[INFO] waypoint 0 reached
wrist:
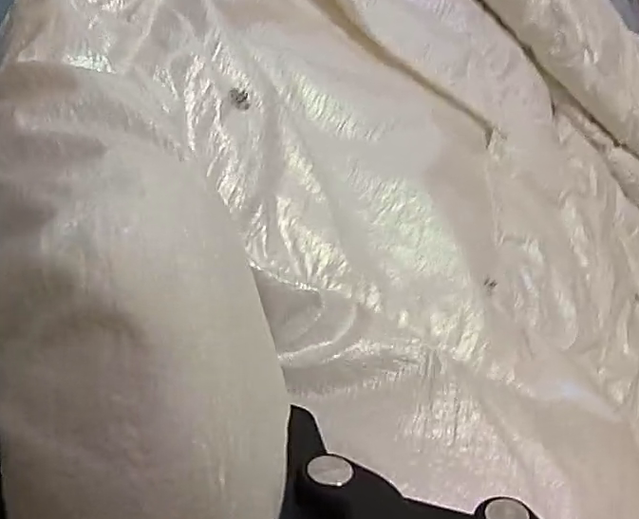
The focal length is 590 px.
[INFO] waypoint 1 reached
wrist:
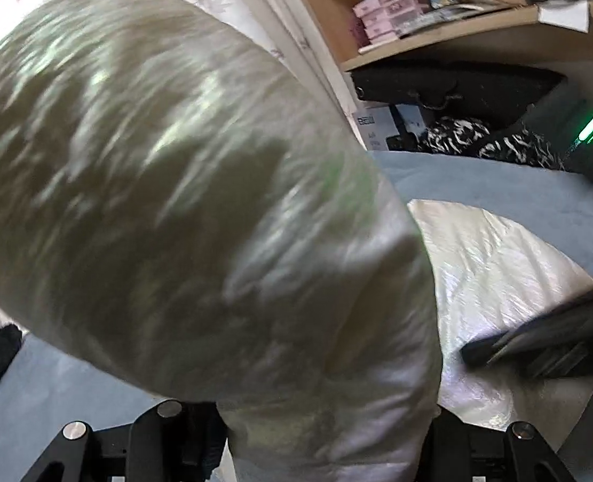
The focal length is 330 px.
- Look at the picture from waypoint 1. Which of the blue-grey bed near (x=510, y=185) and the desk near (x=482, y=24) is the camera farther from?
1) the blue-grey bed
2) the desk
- 2) the desk
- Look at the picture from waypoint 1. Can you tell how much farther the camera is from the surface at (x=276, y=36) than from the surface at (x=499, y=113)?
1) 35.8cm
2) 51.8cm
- 1) 35.8cm
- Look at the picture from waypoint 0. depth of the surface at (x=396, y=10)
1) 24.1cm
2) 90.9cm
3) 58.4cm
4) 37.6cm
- 1) 24.1cm
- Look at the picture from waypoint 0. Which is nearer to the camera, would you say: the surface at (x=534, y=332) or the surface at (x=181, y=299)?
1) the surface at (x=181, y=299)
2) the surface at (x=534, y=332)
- 1) the surface at (x=181, y=299)
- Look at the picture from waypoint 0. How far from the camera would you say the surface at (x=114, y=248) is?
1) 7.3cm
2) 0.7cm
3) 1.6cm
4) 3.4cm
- 1) 7.3cm
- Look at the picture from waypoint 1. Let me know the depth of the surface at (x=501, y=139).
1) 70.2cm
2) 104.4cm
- 1) 70.2cm
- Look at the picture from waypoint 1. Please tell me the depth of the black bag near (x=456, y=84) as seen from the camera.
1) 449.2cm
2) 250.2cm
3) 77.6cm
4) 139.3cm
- 3) 77.6cm
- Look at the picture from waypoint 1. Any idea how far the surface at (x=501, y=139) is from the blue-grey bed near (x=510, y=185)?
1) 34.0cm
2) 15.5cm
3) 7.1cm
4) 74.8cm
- 1) 34.0cm
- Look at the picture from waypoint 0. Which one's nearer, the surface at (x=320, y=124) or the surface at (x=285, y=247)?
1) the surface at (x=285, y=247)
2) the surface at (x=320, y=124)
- 1) the surface at (x=285, y=247)
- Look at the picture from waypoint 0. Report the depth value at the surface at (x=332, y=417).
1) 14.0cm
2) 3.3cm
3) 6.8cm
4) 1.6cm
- 1) 14.0cm
